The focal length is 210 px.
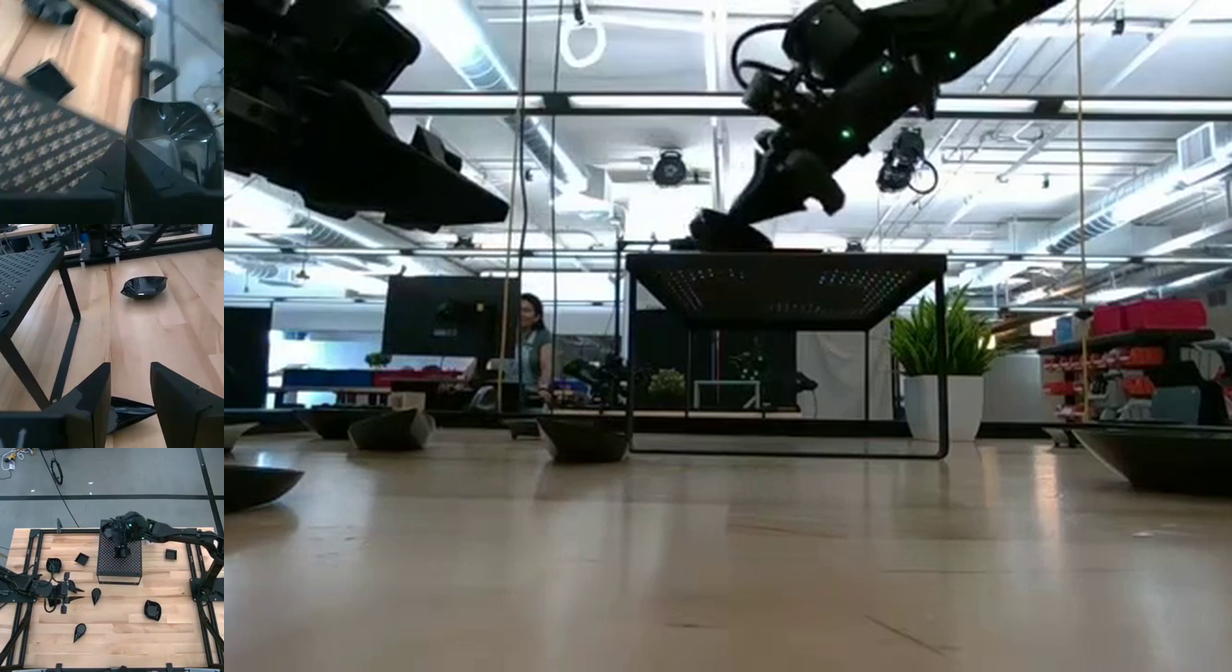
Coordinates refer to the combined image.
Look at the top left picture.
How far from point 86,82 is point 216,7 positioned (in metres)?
4.081

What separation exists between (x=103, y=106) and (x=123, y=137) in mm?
184

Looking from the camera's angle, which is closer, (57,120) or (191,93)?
(57,120)

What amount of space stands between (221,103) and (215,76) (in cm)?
36.0

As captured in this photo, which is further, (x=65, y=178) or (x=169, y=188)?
(x=65, y=178)

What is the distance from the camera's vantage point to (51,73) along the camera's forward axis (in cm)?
33.8

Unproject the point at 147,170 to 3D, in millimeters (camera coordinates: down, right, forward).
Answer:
(20, 12, 72)

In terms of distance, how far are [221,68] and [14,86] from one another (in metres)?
3.055

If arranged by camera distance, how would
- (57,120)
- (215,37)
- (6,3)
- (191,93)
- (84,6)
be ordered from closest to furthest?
1. (57,120)
2. (6,3)
3. (84,6)
4. (191,93)
5. (215,37)

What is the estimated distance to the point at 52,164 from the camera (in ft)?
0.522

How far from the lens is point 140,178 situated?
0.076 meters

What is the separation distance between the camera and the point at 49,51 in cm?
36.5

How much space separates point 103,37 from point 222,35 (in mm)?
3400

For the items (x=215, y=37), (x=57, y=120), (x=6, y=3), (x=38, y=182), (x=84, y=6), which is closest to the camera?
(x=38, y=182)

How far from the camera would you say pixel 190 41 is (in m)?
2.582

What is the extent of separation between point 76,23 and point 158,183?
426mm

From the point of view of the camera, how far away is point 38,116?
166 mm

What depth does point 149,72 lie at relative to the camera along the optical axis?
47.1 centimetres

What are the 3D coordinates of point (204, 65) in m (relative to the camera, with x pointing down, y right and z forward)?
(-0.546, 1.093, 2.535)

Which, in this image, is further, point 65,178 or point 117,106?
point 117,106

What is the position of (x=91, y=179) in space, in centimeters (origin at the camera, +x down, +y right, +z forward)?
(2.0, -0.6, 6.5)

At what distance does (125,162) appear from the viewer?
0.081 metres

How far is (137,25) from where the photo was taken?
518 mm
